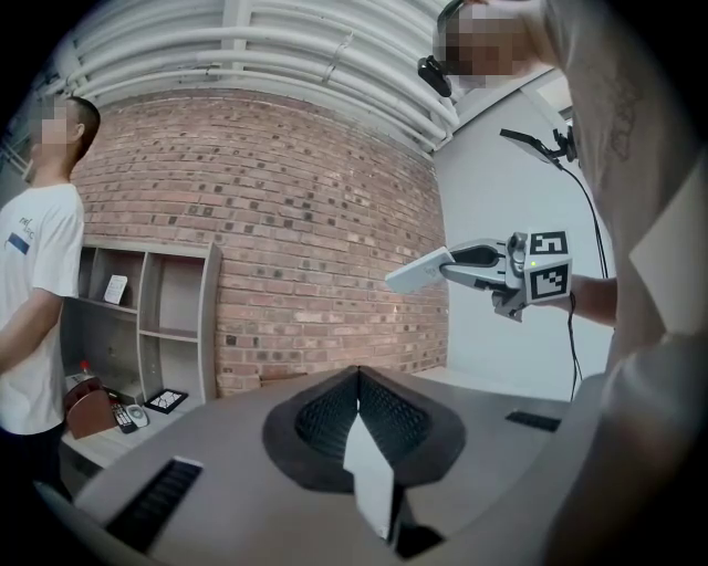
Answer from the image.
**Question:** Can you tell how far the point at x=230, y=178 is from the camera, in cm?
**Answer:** 60.5 cm

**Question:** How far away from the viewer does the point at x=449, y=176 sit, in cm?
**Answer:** 121.0 cm

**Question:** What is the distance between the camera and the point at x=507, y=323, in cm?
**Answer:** 77.9 cm

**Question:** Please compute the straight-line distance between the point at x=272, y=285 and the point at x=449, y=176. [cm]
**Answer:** 162.2 cm

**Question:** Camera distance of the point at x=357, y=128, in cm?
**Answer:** 98.3 cm

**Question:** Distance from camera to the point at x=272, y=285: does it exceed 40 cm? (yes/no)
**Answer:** yes

